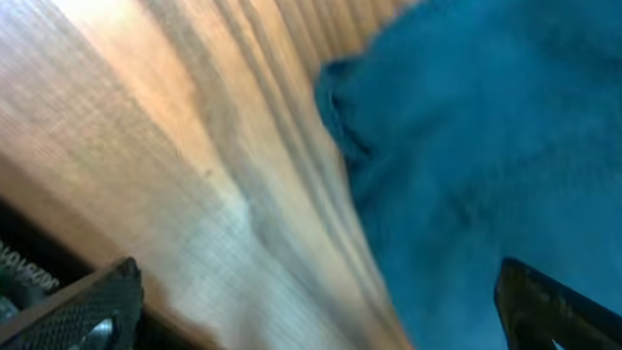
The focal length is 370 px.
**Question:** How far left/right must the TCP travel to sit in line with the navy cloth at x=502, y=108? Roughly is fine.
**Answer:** Should be 3 in to the right.

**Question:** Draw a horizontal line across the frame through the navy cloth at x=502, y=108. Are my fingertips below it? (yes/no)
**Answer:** Yes.

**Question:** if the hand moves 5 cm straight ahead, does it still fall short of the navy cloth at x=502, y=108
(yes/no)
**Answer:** yes

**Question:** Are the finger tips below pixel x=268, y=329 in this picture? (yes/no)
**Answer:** No.

